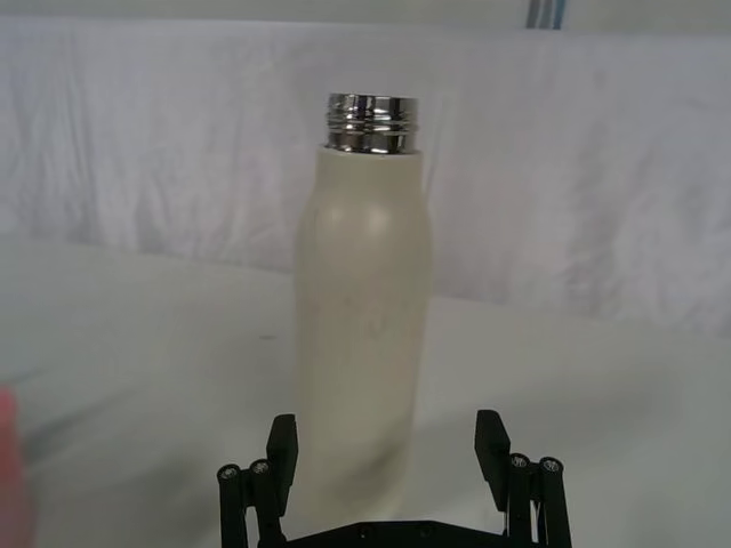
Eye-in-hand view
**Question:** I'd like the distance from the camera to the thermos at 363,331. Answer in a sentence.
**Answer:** From where the picture was taken, the thermos at 363,331 is about 0.191 m away.

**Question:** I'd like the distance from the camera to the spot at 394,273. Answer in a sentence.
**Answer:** From where the picture was taken, the spot at 394,273 is about 0.187 m away.

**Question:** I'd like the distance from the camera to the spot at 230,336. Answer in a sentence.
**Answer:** From where the picture was taken, the spot at 230,336 is about 0.444 m away.

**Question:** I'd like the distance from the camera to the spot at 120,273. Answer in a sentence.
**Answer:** From where the picture was taken, the spot at 120,273 is about 0.573 m away.

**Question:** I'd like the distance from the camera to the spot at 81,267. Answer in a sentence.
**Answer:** From where the picture was taken, the spot at 81,267 is about 0.585 m away.

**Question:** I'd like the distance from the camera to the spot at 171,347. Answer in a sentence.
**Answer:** From where the picture was taken, the spot at 171,347 is about 0.418 m away.

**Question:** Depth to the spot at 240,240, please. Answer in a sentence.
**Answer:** The spot at 240,240 is at a depth of 0.664 m.

